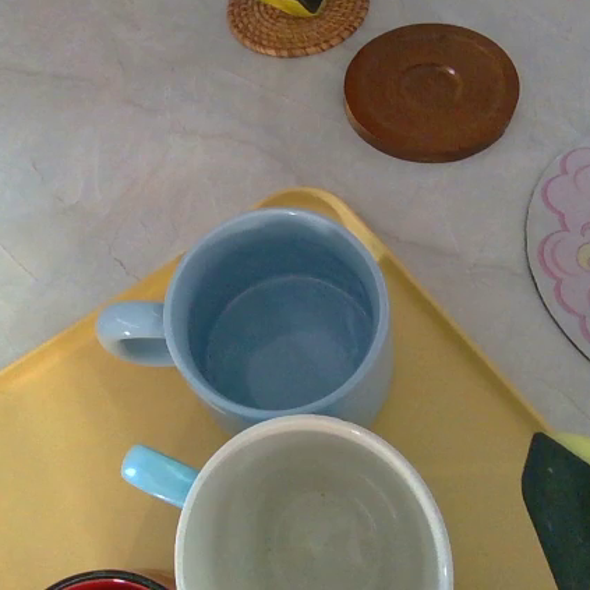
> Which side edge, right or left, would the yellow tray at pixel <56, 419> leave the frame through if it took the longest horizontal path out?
right
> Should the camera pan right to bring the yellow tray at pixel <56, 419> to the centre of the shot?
no
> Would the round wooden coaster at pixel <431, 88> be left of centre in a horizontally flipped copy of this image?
yes
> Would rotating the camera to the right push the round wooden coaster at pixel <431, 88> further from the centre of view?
no
